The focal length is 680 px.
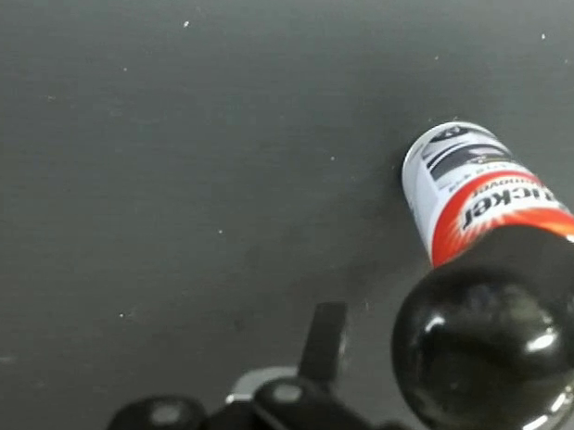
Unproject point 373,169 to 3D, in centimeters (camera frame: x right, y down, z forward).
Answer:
(4.2, -2.2, 32.7)

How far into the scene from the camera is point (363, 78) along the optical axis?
312 millimetres

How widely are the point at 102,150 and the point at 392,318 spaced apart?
163mm

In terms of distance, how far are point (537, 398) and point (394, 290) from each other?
194mm

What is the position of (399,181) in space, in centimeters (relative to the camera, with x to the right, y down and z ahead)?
(5.5, -1.7, 32.8)

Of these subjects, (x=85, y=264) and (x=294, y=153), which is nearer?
(x=294, y=153)

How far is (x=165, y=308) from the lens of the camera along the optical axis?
35.7 cm

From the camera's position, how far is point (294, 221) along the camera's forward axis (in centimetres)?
33.8

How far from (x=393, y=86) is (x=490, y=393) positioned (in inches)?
7.33

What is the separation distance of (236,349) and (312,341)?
0.235m

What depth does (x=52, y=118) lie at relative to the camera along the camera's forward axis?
325mm

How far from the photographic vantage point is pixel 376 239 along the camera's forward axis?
33.9 cm

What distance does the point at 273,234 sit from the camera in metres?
0.340

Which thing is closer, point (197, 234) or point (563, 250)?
point (563, 250)

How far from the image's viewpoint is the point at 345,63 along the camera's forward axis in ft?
1.018

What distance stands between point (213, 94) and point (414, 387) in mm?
188

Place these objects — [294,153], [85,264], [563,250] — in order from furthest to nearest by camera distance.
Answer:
[85,264] → [294,153] → [563,250]

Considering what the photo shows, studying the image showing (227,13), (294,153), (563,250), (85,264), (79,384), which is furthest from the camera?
(79,384)

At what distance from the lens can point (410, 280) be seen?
34.7cm

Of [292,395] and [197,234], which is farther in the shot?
[197,234]

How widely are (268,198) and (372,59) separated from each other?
8.2 centimetres

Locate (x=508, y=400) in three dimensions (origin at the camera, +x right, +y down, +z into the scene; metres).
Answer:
(0.053, 0.045, 0.156)

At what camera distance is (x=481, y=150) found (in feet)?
0.862
